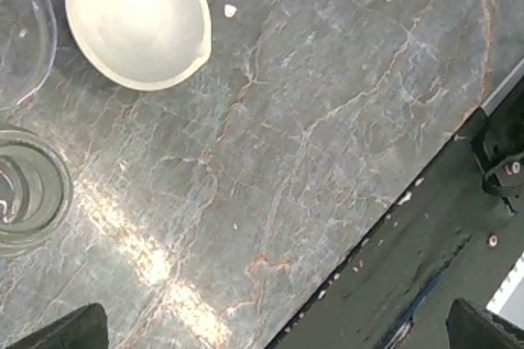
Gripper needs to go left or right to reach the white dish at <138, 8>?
left

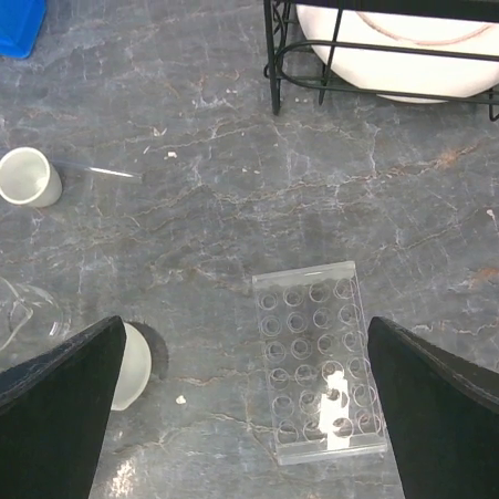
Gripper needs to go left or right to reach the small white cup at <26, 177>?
left

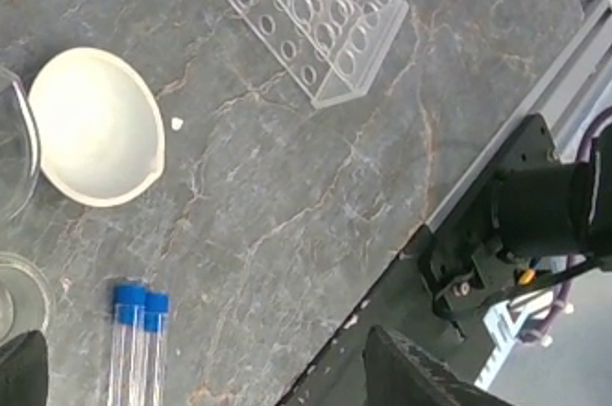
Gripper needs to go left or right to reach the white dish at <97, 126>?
left

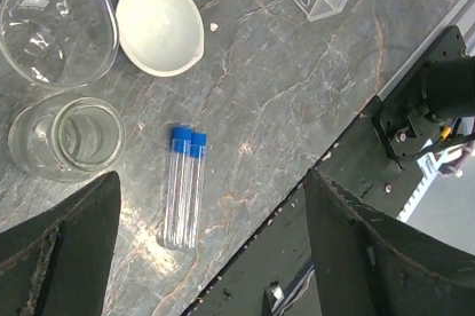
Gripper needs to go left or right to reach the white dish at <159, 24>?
left

